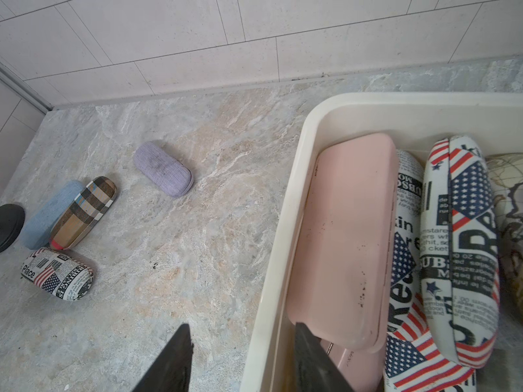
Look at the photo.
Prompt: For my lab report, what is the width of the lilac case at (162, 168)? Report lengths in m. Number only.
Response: 0.061

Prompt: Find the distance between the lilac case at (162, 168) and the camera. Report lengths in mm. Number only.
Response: 429

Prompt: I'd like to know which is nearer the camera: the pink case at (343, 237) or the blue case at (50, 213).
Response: pink case

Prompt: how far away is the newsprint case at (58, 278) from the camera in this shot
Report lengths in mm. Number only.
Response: 396

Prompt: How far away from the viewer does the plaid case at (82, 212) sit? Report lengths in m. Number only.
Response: 0.450

